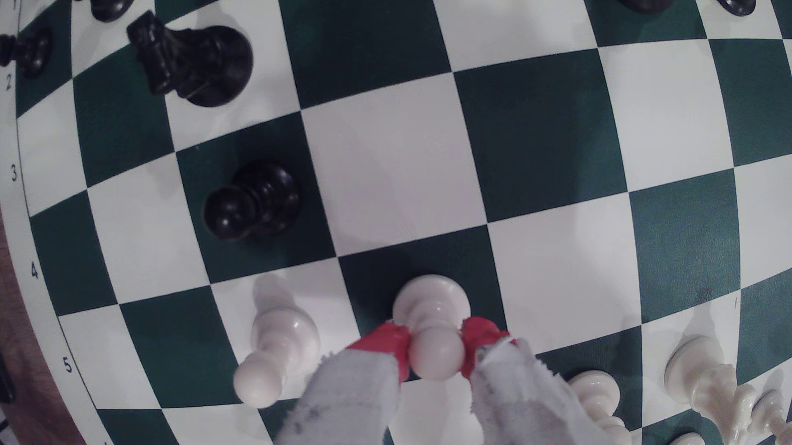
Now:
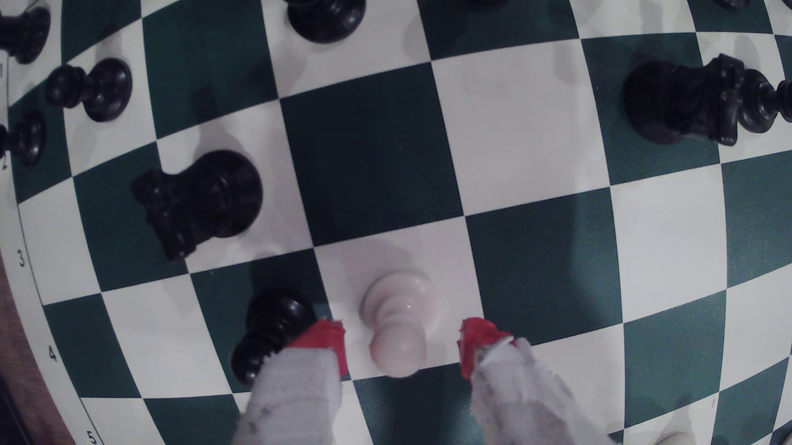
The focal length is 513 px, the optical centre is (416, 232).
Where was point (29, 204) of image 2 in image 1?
[29, 115]
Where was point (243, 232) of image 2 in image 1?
[232, 102]
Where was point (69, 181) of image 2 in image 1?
[69, 84]
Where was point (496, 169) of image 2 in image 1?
[482, 27]
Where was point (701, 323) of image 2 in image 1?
[713, 201]
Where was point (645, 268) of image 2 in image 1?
[645, 132]
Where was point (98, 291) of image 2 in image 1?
[86, 188]
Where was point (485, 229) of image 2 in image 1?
[475, 84]
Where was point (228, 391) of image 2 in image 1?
[208, 282]
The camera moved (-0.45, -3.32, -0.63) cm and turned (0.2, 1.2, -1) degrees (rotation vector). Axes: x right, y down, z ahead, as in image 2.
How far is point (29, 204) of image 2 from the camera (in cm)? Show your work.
Match in image 1: (29, 115)
Lens distortion: too large to triangulate
Estimated depth ≈ 12.3 cm
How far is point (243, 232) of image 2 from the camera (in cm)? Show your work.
Match in image 1: (232, 102)
Lens distortion: too large to triangulate
Estimated depth ≈ 12.2 cm
